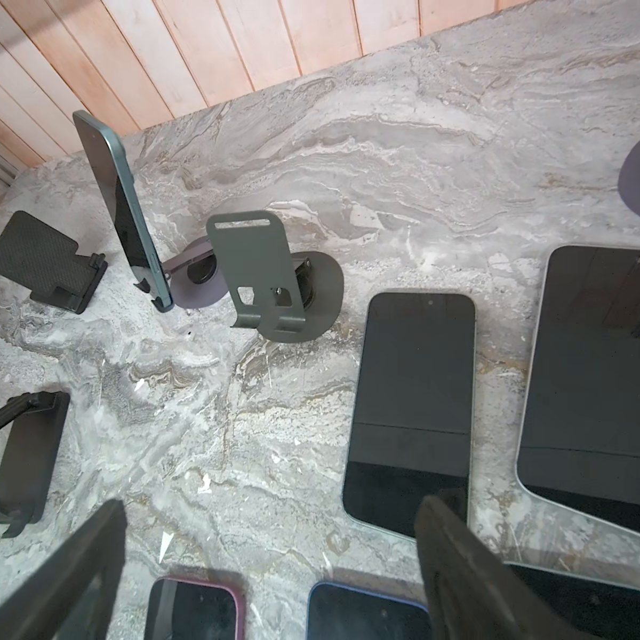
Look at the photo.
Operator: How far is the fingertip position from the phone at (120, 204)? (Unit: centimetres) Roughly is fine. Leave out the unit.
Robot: 24
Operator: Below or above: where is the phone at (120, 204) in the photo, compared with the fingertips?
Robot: above
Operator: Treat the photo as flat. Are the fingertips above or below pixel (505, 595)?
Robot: above
